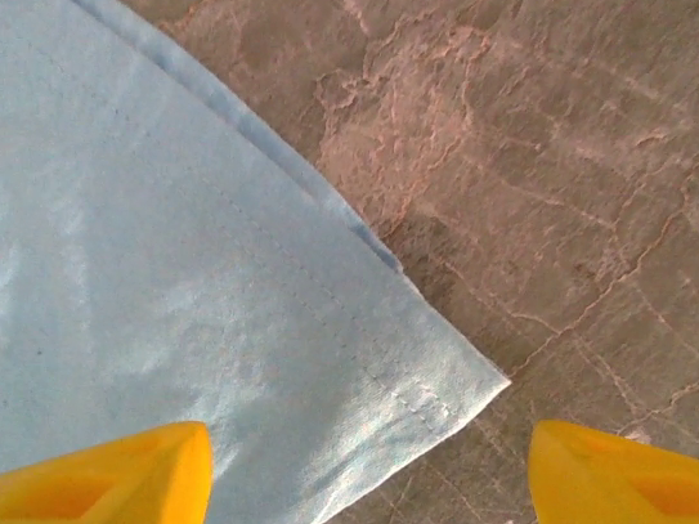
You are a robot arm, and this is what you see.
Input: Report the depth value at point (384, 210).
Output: 5.1 inches
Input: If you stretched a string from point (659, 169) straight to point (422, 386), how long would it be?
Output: 3.2 inches
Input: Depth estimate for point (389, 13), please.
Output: 5.1 inches
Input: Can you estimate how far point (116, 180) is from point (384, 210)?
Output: 2.9 inches
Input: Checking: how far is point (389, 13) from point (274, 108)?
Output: 1.5 inches
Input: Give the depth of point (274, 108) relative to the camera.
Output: 5.2 inches
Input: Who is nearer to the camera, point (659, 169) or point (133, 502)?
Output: Point (133, 502)
